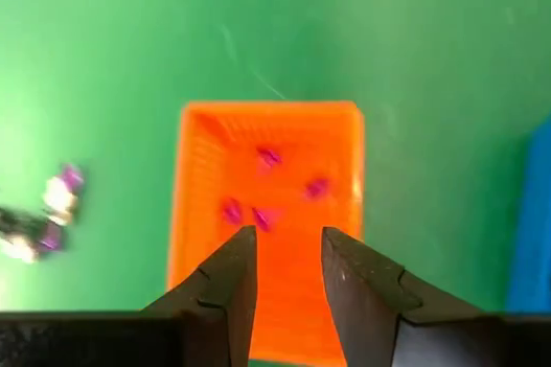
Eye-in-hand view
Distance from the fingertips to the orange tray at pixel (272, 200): 15 centimeters.
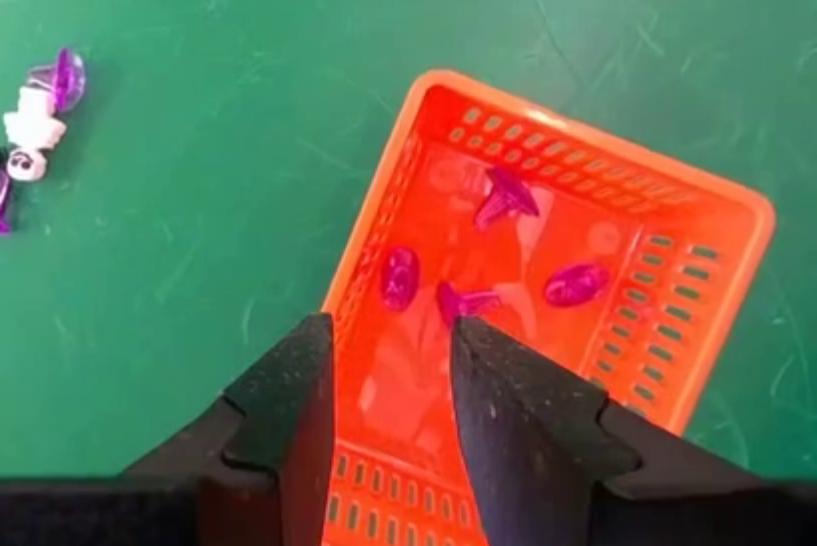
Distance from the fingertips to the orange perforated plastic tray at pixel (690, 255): 15 centimeters.
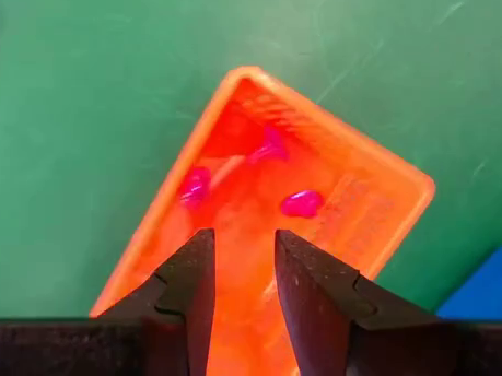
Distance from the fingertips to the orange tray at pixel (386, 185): 11 centimeters.
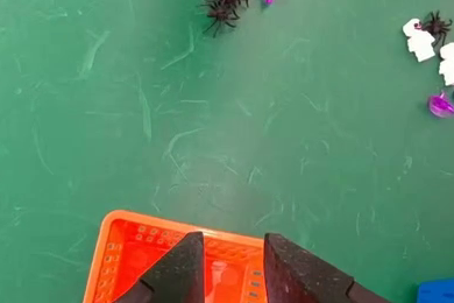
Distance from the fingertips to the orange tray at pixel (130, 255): 15 centimeters.
